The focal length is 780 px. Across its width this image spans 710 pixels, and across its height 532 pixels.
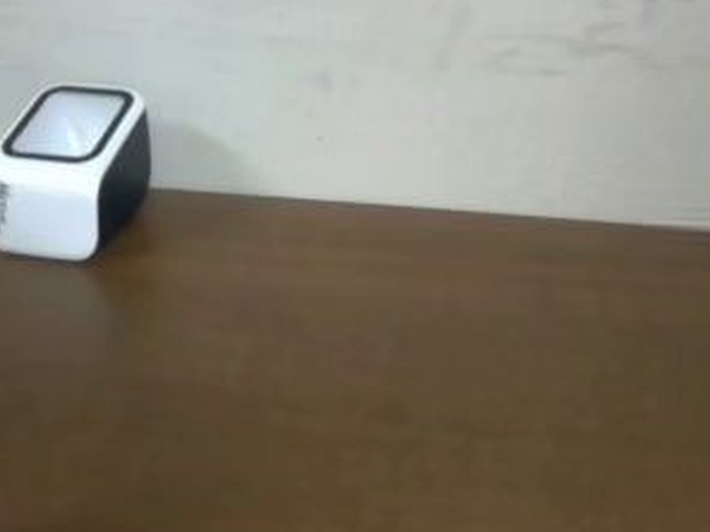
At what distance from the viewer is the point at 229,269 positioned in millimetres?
527

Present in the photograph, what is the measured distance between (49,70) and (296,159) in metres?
0.209

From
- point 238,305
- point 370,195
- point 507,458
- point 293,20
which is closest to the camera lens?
point 507,458

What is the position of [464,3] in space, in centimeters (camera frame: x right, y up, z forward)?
(7.8, 18.8, 56.2)

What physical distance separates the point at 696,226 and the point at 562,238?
0.117 meters

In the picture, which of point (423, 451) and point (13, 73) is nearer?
point (423, 451)

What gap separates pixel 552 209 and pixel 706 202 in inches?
4.56

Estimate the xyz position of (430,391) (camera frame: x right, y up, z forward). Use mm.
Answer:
(40, -67, 415)

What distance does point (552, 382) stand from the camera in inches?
16.89

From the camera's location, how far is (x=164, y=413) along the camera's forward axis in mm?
390

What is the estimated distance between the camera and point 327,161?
0.626 metres

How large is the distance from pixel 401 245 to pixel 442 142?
95mm

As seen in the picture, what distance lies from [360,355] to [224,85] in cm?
27.3

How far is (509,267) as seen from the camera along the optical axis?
0.548 meters

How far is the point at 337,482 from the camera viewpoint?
35.1 centimetres

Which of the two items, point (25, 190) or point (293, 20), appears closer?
point (25, 190)

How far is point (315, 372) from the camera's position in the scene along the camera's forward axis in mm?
426

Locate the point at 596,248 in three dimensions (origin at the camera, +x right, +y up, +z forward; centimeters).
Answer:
(17.8, 1.3, 58.2)

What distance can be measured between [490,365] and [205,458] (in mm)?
170

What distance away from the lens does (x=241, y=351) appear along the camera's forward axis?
1.450 ft

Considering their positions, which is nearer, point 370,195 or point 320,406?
point 320,406

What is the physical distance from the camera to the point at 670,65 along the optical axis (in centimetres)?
56.8

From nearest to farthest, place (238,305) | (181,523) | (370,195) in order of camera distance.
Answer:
(181,523) < (238,305) < (370,195)
